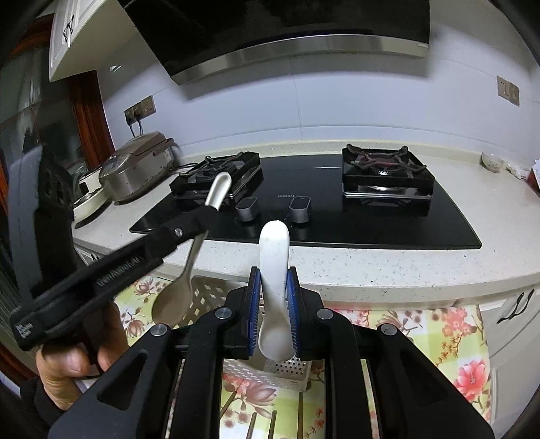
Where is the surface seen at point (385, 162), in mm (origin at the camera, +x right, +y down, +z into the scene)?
(262, -140, 412)

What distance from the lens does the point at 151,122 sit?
841 millimetres

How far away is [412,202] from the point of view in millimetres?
357

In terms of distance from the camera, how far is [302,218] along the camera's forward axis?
0.348 metres

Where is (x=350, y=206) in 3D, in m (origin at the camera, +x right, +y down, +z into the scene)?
(0.155, -0.033, 0.386)

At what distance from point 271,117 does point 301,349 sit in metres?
0.786

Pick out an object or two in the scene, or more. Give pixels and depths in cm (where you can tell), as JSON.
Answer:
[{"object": "floral bench", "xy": [449, 338]}, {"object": "stove", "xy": [338, 209], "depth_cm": 38.5}, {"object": "beige spoon", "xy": [187, 270]}, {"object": "white ceramic spoon", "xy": [274, 270], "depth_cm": 11.3}, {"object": "white perforated basket", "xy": [216, 297], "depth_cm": 24.0}]

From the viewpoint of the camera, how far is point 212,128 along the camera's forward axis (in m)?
0.795

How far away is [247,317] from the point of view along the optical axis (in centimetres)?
7.7

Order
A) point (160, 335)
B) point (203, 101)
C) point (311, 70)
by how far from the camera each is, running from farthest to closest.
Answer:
point (203, 101) → point (311, 70) → point (160, 335)

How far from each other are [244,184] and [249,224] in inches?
7.13

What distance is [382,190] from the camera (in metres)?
0.385

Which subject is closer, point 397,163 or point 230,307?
point 230,307

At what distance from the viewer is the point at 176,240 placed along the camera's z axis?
126mm

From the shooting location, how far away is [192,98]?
2.390 feet

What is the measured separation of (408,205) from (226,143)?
0.730 m

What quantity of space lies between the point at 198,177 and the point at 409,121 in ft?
2.404

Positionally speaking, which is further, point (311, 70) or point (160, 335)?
point (311, 70)
